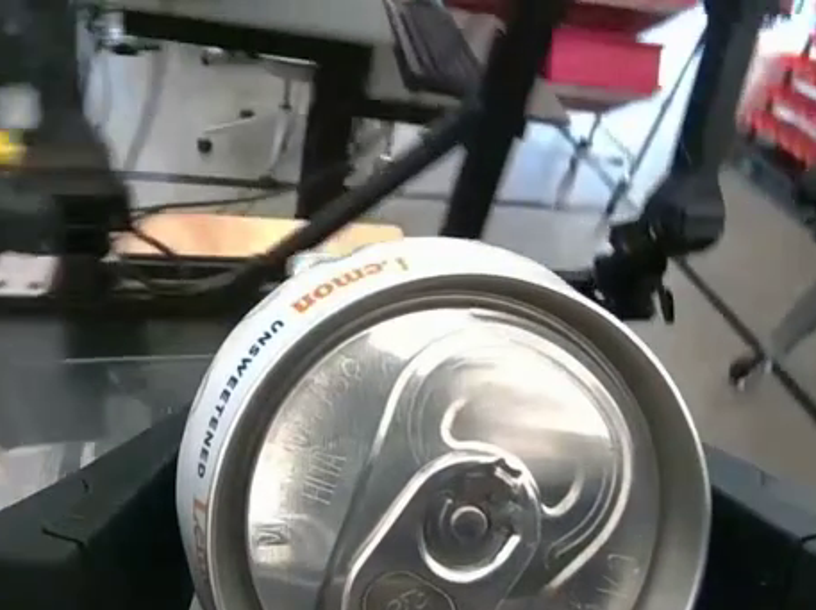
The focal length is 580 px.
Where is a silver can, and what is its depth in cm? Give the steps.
Position in the image: (445, 478)
Endpoints: (184, 440), (697, 440)
Size in pixels = 697 − 184 = 513 px
True size ≈ 6.1 cm
Distance from the camera = focal length × true size / size in pixels = 580 × 6.1 / 513 = 6.9 cm
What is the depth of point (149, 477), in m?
0.073
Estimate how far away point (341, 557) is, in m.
0.063
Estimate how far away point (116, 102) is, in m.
2.696
